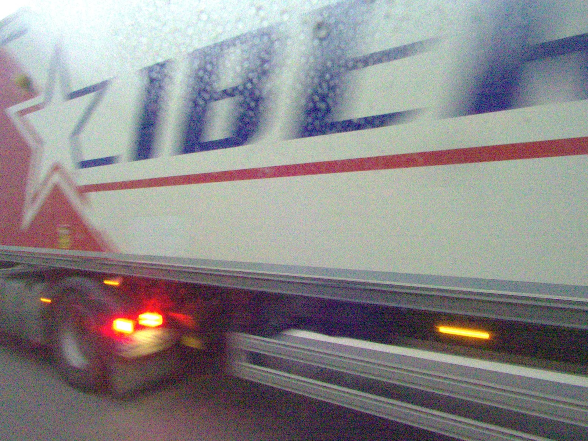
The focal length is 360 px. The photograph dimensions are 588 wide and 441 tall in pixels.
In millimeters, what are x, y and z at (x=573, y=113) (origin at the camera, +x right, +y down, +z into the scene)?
(1187, -435, 1524)

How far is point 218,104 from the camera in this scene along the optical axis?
2.56 metres

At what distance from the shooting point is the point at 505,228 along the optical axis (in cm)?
167

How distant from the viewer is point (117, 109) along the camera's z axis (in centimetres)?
316

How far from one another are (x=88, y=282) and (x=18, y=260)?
3.17 ft

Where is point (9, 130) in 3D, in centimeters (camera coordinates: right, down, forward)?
(-382, -117, 492)

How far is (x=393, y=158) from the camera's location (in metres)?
1.93

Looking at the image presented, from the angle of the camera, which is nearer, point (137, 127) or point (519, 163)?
point (519, 163)

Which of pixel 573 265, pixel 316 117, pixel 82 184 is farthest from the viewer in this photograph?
pixel 82 184

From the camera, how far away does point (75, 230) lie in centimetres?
350

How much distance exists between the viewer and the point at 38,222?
389cm

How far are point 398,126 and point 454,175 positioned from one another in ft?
1.25

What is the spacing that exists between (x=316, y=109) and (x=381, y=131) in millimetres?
419

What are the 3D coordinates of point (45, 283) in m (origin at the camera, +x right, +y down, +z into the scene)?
(-2.79, 0.68, 4.08)

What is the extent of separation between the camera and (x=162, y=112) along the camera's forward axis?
9.44ft

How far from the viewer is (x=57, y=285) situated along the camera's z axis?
3.94 metres

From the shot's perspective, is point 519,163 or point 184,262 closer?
point 519,163

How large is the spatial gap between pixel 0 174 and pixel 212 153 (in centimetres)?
356

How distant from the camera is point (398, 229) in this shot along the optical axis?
1.91 meters

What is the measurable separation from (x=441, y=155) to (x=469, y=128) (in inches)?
6.8

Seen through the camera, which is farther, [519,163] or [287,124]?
[287,124]

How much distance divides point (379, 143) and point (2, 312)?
5128mm

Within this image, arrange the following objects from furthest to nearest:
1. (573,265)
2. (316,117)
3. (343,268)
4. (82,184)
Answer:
(82,184) → (316,117) → (343,268) → (573,265)
